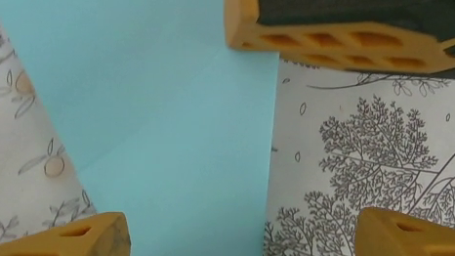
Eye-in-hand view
[INFO] the blue paper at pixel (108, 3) offset from the fingertips along pointing direction: 0.080m
[INFO] lateral correction for the blue paper: left
[INFO] Image vertical correction to aim the jaws at the blue paper: up
